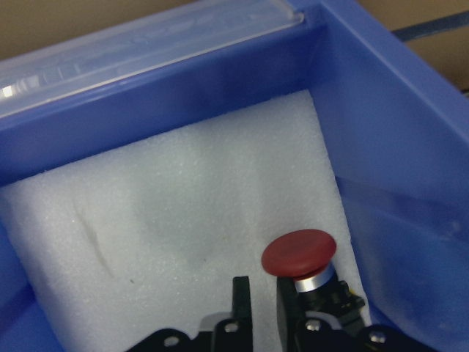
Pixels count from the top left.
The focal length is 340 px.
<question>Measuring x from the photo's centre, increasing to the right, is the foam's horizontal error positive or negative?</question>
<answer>Negative.</answer>
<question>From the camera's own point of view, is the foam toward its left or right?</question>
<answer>Left.</answer>
